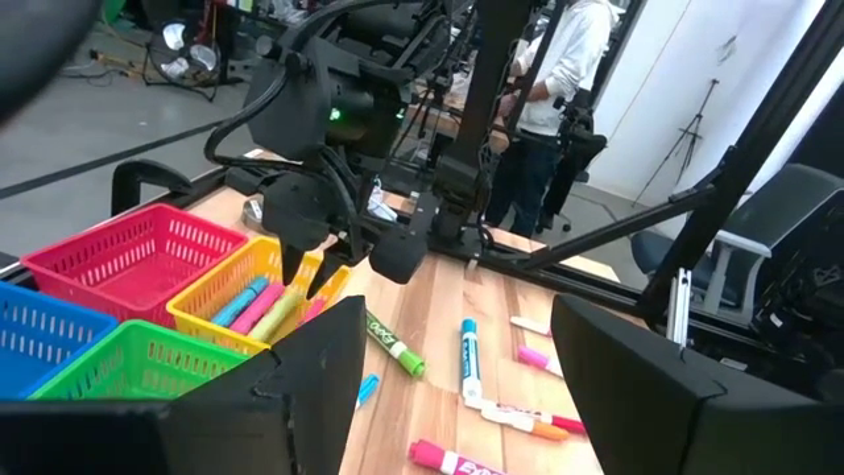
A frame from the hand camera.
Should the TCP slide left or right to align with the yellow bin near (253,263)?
Left, that's it.
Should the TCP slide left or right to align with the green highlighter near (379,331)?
Left, that's it.
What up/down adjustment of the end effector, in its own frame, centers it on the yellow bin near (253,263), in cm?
The gripper should go 12.7 cm down.
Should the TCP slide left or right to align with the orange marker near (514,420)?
Right, that's it.
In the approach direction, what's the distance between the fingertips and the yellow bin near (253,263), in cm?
33.6 cm along the approach axis.
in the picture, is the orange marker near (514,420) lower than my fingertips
Yep.
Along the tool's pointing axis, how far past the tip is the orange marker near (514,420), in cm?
About 23.5 cm along the axis.
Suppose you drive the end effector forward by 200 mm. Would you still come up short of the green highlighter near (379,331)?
yep
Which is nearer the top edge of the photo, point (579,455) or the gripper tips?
The gripper tips are closer to the top edge than point (579,455).
